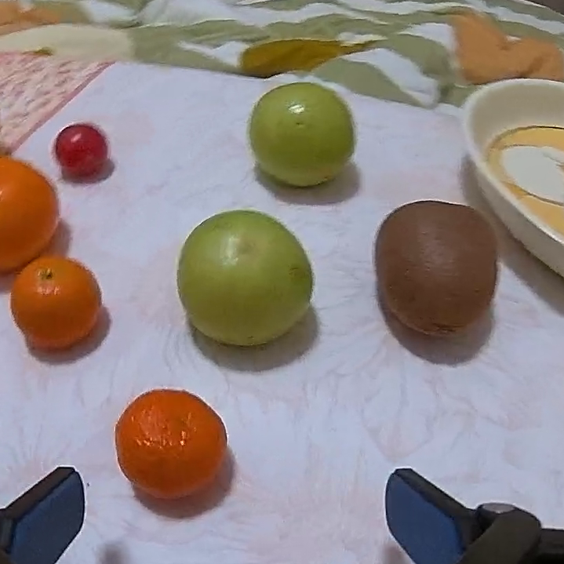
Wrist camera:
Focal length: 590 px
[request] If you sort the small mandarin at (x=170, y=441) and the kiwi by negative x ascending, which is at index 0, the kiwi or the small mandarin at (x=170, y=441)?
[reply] The kiwi.
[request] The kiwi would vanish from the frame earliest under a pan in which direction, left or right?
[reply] Left.
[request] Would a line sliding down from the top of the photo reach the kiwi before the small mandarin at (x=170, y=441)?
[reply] Yes.
